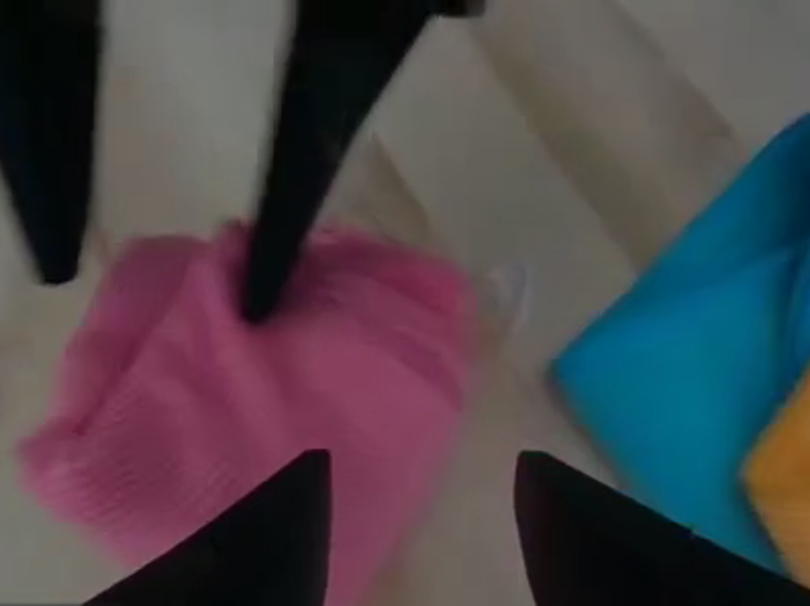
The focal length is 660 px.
Question: On a centred gripper, which side is a bumper pad against the pink towel at pixel x=200, y=394 least needed, right or left?
Answer: right

Question: Were the blue towel at pixel x=678, y=374 exchanged with an item placed at the very middle of the picture, in which direction, right or left, would the blue towel at pixel x=678, y=374 be carried?
Answer: left

